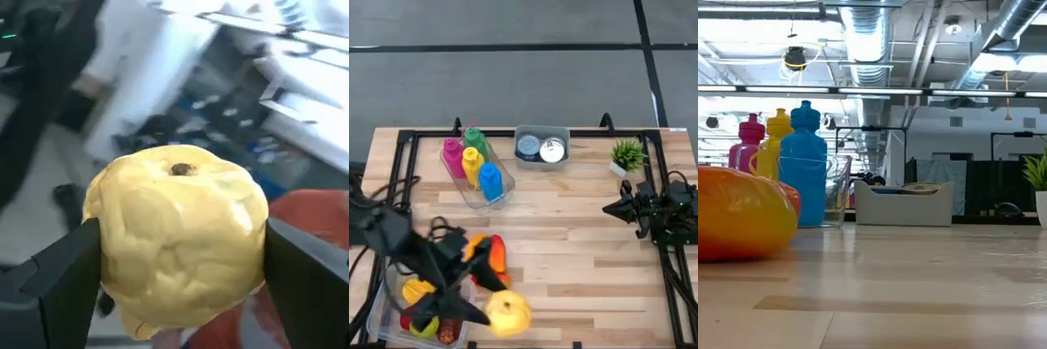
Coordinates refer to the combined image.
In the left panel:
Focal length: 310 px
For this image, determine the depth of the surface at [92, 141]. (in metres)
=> 4.515 m
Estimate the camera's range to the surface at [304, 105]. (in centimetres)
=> 454.6 cm
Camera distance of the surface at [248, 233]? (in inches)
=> 3.8 in
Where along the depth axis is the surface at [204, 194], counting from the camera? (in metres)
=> 0.097 m
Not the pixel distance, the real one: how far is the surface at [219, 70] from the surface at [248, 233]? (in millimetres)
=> 4661 mm
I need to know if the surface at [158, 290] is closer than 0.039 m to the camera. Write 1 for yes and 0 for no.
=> 0
